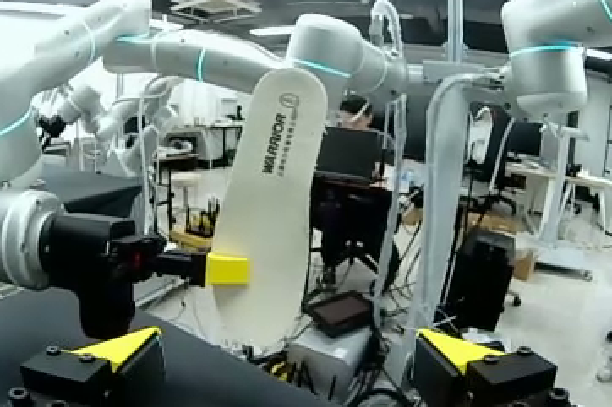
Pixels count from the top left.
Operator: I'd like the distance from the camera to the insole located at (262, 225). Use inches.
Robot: 12.0in
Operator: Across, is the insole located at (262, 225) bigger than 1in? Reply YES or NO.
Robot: YES
